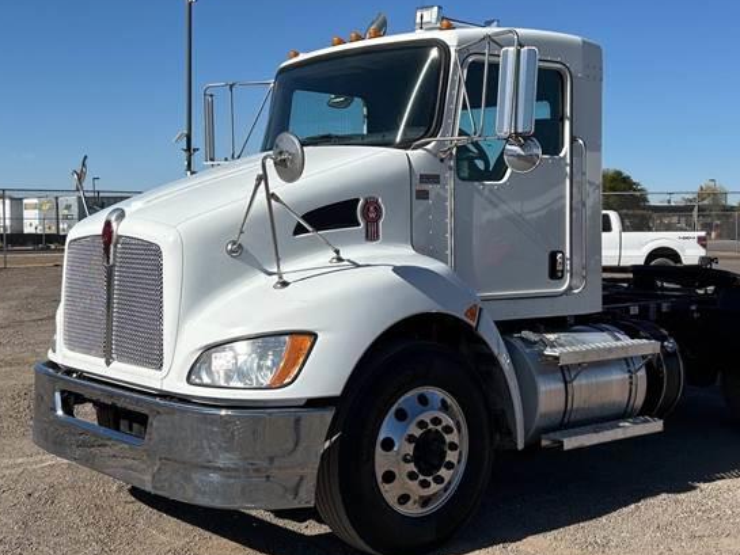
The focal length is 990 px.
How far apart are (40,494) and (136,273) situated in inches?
71.7

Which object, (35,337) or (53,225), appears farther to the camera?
(53,225)

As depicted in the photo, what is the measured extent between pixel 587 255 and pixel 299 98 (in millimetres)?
2058

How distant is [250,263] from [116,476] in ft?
3.83

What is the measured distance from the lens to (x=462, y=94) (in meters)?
5.40

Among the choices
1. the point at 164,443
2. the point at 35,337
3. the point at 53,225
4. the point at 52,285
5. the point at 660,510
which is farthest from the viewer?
the point at 53,225

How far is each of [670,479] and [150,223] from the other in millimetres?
3484

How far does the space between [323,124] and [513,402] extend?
2021mm

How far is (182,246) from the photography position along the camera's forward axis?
452cm

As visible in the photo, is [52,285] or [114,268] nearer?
[114,268]

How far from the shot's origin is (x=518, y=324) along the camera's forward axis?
601 centimetres

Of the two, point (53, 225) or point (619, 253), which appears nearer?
point (619, 253)

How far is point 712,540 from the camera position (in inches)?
192

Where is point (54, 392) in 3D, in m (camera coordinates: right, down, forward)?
(-1.61, 0.59, 5.21)

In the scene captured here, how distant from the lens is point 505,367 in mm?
5136

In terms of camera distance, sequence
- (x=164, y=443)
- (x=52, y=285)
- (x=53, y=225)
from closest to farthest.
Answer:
1. (x=164, y=443)
2. (x=52, y=285)
3. (x=53, y=225)

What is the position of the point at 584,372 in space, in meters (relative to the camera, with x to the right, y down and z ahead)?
(1.21, 0.53, 5.57)

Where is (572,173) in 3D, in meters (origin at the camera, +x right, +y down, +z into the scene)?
(1.24, -0.64, 6.05)

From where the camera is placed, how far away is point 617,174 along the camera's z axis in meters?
60.6

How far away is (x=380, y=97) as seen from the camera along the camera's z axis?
5632mm

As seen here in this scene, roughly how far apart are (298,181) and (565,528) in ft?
7.33

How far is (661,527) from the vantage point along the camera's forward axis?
509 centimetres

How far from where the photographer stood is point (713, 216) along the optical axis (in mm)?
32736
